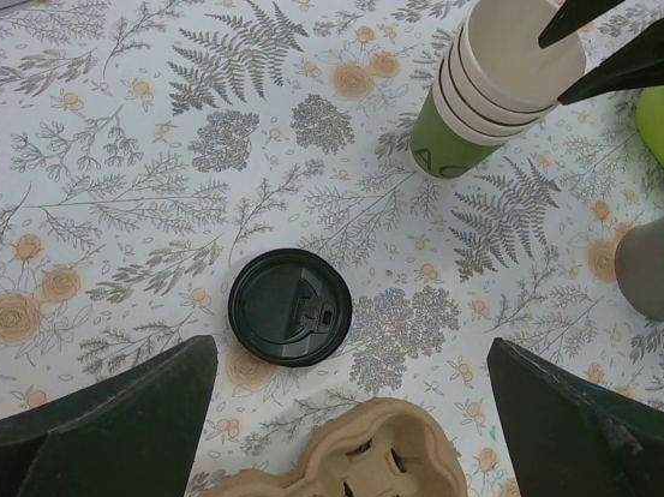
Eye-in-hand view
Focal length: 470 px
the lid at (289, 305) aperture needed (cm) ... 9.7
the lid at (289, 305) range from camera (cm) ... 38.0
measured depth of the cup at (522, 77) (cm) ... 34.2
